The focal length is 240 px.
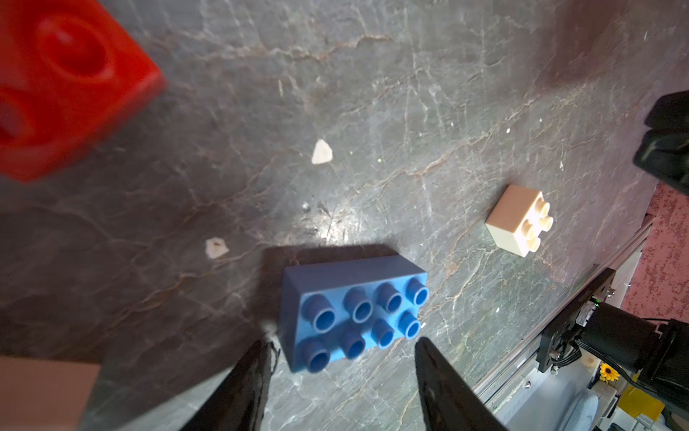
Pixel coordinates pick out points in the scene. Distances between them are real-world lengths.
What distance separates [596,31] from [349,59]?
206 millimetres

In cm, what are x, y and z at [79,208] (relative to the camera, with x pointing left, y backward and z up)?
(6.8, -6.2, 0.1)

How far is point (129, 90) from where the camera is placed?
0.05 m

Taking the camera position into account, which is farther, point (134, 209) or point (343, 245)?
point (343, 245)

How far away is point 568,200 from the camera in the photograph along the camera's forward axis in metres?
0.23

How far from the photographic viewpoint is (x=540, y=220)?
0.16 metres

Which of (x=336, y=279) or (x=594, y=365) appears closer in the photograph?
(x=336, y=279)

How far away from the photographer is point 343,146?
9.5cm

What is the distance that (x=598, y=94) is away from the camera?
199 mm

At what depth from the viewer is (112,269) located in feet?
0.23

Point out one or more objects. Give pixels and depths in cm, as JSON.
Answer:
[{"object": "long blue studded plastic brick", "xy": [354, 309], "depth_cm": 8.8}]

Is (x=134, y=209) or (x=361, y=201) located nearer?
(x=134, y=209)

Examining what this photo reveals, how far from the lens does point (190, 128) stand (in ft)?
0.23

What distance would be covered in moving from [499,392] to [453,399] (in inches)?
11.59

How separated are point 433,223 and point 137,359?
5.39 inches

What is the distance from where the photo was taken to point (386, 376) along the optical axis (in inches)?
6.09

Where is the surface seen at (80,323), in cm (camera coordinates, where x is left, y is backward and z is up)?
(7.4, -6.9, -2.9)

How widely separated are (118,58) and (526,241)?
201 mm
